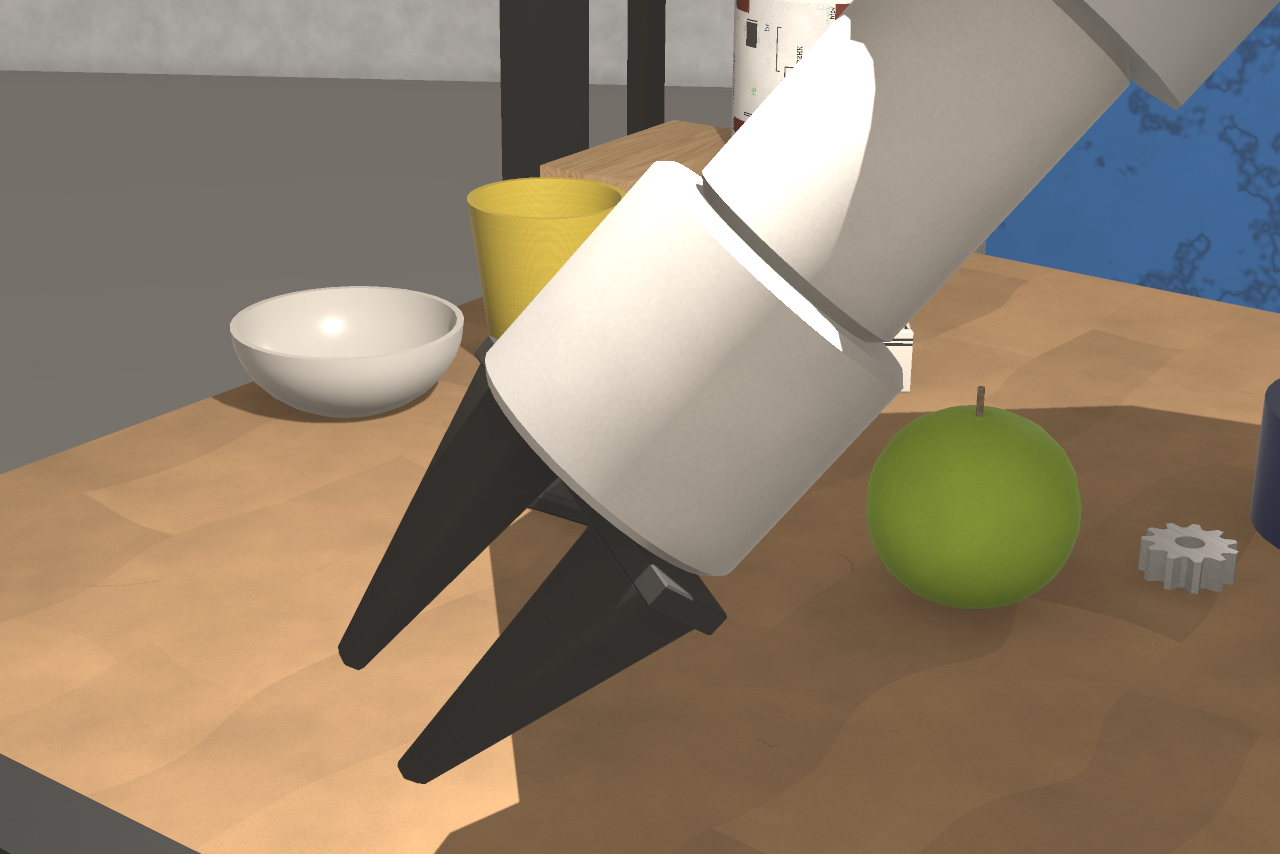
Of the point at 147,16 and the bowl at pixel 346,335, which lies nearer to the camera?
The bowl at pixel 346,335
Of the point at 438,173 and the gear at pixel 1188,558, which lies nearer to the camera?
The gear at pixel 1188,558
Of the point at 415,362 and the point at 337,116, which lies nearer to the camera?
The point at 415,362
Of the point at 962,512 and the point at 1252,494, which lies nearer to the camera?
The point at 962,512
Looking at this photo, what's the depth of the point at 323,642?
26.8 in
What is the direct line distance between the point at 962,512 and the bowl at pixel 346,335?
13.9 in
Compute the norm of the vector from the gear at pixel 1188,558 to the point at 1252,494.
3.1 in
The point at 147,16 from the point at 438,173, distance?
43.5 in
